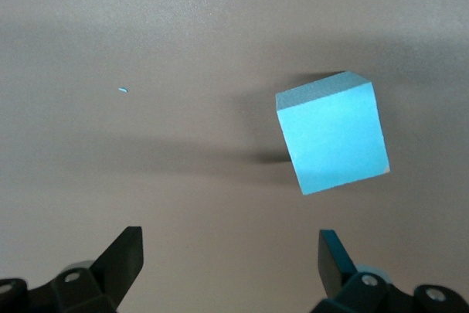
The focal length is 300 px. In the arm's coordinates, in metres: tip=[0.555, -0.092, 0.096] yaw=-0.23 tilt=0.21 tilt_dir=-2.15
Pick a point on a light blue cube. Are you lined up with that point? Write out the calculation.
Light blue cube: at (333, 132)
Where the gripper would land: (245, 169)
Error right in the image ≈ 0.061 m
Error up in the image ≈ 0.051 m
Image right, in the arm's axes = (cos(yaw), sin(yaw)) = (cos(-0.23), sin(-0.23)) = (0.974, -0.228)
Image up, in the arm's axes = (-sin(yaw), cos(yaw)) = (0.228, 0.974)
Move = error right * image right + error up * image up = 0.061 * (0.974, -0.228) + 0.051 * (0.228, 0.974) = (0.071, 0.036) m
New position = tip + move = (0.555, -0.092) + (0.071, 0.036) = (0.626, -0.056) m
Length of the move = sqrt(0.071^2 + 0.036^2) = 0.080 m
Lined up (within 0.02 m)? 0.080 >= 0.02, so no
